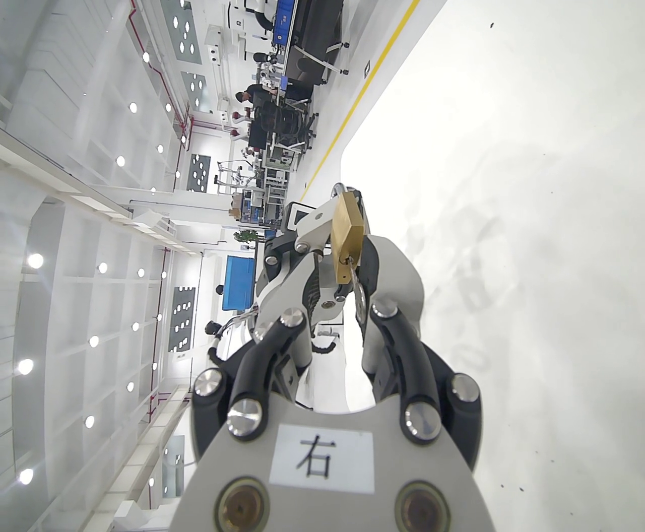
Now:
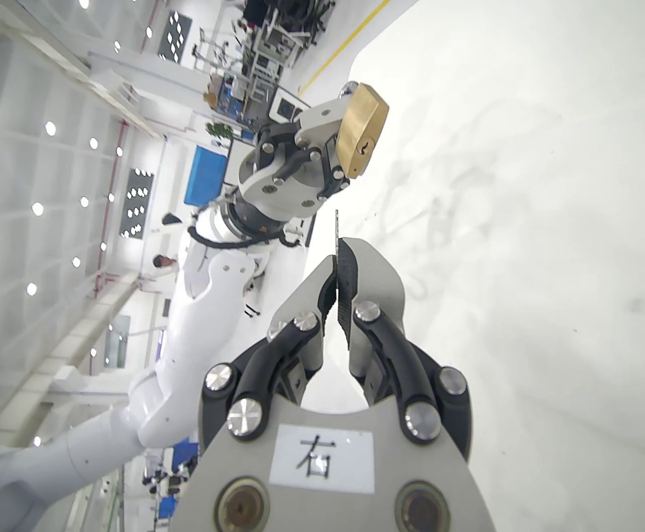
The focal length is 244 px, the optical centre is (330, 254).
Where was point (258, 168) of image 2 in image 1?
[269, 279]
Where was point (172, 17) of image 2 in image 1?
[194, 159]
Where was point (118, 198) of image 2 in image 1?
[165, 316]
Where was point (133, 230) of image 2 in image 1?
[180, 344]
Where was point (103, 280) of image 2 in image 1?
[156, 400]
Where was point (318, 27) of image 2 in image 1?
[309, 135]
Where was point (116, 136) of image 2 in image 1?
[160, 262]
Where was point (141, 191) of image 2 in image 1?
[185, 305]
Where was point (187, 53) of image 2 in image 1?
[210, 183]
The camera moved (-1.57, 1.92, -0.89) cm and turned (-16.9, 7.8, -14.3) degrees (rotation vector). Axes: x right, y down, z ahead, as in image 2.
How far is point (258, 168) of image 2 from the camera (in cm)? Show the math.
Match in image 1: (269, 279)
Lens distortion: small
Without the rotation = (269, 279) rotated by (16.9, -7.8, 14.3) degrees = (235, 185)
Disparity in x = 235 - 258 = -23 px
Pixels from centre = 235 - 330 = -95 px
Depth = (focal length · move right - pixels from centre · move ahead) / disparity = (244 · (-1.57) - (-95) · (-0.89)) / (-23) = (-383.08 - 84.55) / (-23) = -467.63 / (-23) = 20.3 cm
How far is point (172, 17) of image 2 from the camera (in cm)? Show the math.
Match in image 1: (194, 159)
Lens distortion: too large to triangulate
Depth ≈ 448.7 cm
